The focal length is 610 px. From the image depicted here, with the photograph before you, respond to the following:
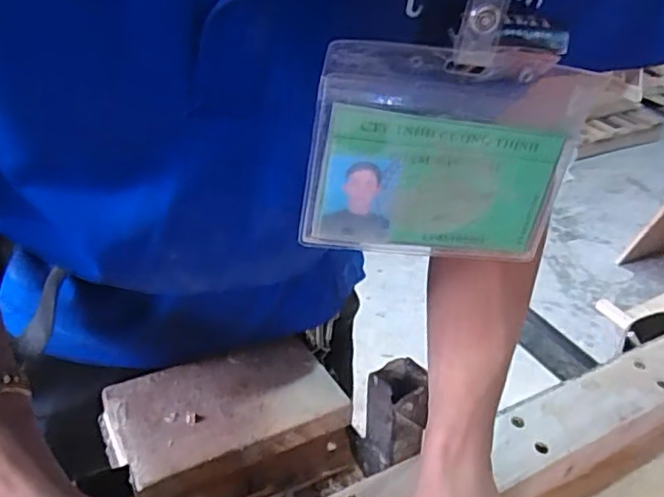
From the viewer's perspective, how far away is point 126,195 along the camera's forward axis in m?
0.29

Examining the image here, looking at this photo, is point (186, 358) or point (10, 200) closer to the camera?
point (10, 200)

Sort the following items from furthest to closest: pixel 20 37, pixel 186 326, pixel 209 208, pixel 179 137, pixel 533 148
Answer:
pixel 186 326, pixel 209 208, pixel 179 137, pixel 533 148, pixel 20 37

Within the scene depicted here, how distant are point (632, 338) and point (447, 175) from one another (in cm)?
97.4

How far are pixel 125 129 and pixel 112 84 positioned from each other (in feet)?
0.08

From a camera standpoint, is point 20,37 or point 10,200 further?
point 10,200

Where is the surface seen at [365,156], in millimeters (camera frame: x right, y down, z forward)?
(12, -35, 226)

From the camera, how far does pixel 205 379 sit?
0.45 m

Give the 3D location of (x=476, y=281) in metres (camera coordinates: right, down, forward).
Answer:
(0.091, 0.021, 0.379)

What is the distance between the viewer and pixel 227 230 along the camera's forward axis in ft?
1.01

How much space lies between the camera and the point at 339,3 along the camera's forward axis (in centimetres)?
21.8

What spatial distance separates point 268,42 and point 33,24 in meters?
0.08

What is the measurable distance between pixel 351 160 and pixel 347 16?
0.05 metres

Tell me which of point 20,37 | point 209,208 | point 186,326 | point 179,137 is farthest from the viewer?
point 186,326

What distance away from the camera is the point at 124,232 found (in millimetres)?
301

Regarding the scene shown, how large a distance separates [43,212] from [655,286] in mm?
1978

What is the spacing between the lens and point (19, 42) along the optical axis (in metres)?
0.21

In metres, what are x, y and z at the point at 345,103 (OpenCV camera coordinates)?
(0.005, -0.052, 0.217)

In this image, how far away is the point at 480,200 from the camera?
9.50 inches

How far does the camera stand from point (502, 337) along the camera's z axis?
1.194 feet

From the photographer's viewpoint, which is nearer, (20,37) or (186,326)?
(20,37)

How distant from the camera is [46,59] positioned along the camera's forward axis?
0.717ft
